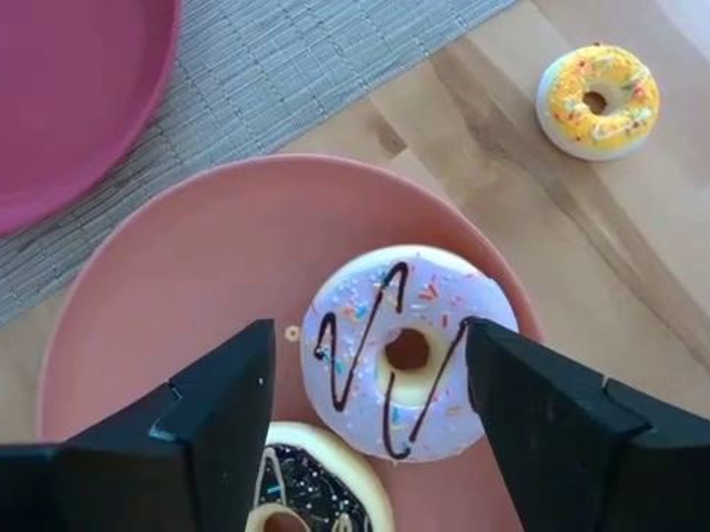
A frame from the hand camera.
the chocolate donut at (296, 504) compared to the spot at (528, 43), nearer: chocolate donut at (296, 504)
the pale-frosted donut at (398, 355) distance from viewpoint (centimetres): 18.5
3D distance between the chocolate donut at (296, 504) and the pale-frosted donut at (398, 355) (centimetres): 6.5
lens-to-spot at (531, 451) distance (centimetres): 8.2
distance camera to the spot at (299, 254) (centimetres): 20.5
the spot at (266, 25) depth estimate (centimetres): 22.4
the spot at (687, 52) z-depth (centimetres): 22.3
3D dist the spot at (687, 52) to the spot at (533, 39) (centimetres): 7.0
